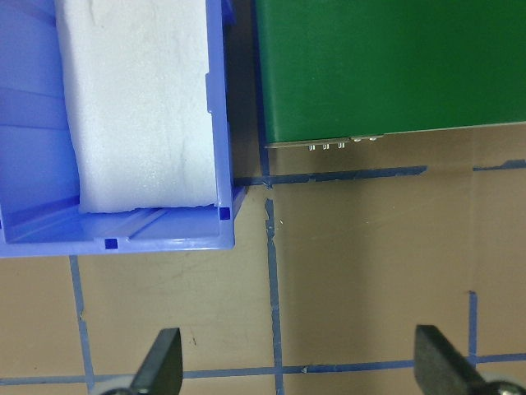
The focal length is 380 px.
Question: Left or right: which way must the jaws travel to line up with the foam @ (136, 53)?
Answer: Left.

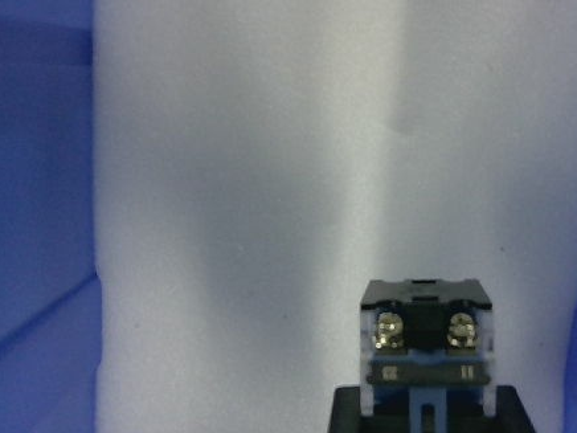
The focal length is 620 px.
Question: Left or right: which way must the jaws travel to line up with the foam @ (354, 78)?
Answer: Left.

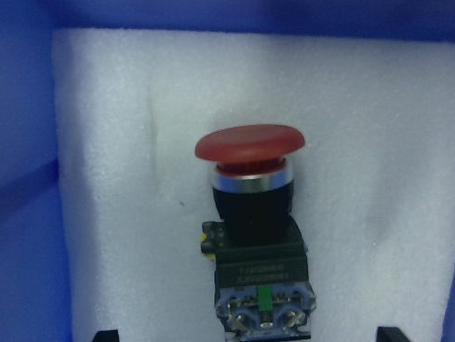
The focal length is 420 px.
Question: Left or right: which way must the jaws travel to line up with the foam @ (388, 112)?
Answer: Right.

